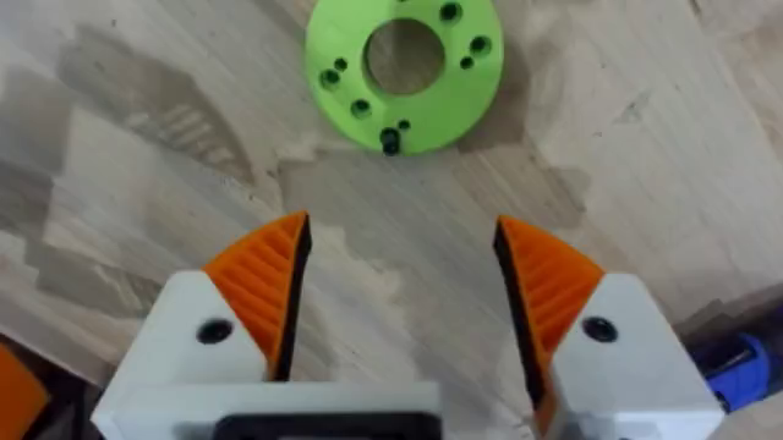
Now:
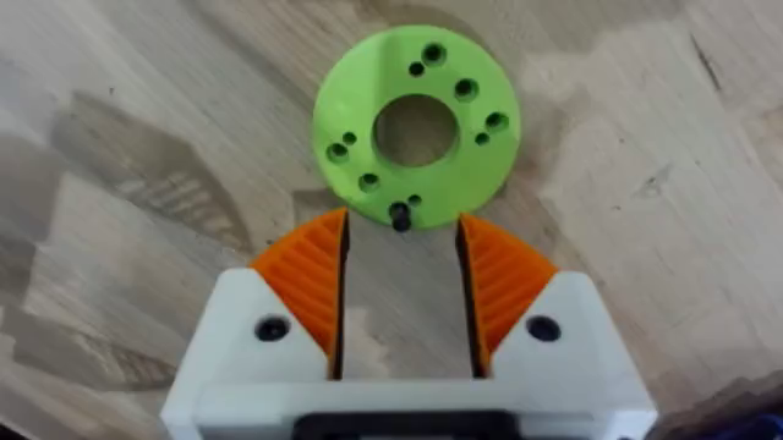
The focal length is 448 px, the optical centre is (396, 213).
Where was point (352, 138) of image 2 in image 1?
[343, 65]
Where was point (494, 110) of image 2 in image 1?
[478, 35]
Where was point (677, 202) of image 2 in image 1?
[656, 127]
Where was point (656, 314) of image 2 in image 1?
[636, 239]
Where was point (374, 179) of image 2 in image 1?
[366, 105]
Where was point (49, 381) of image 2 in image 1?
[72, 310]
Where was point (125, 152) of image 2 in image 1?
[129, 85]
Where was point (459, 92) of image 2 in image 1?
[444, 16]
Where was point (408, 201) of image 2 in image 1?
[397, 126]
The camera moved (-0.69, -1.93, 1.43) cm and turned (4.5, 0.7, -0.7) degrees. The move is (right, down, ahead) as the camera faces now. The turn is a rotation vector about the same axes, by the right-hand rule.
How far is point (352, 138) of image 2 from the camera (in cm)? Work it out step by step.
In image 1: (343, 65)
Lens distortion: small
Corrected for the turn = (343, 65) rotated by (-4.5, -0.7, 0.7) degrees = (340, 102)
Parallax in y = 102 - 138 = -36 px
Pixels from centre = 102 - 213 = -111 px
Depth = (focal length * move down - pixels from centre * move ahead) / parallax = (448 * (-1.93) - (-111) * 1.43) / (-36) = (-864.64 - (-158.73)) / (-36) = -705.91 / (-36) = 19.6 cm
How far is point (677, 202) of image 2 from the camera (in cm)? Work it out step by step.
In image 1: (656, 127)
Lens distortion: small
Corrected for the turn = (656, 127) rotated by (-4.5, -0.7, 0.7) degrees = (647, 167)
Parallax in y = 167 - 202 = -35 px
Pixels from centre = 167 - 213 = -46 px
Depth = (focal length * move down - pixels from centre * move ahead) / parallax = (448 * (-1.93) - (-46) * 1.43) / (-35) = (-864.64 - (-65.78)) / (-35) = -798.86 / (-35) = 22.8 cm
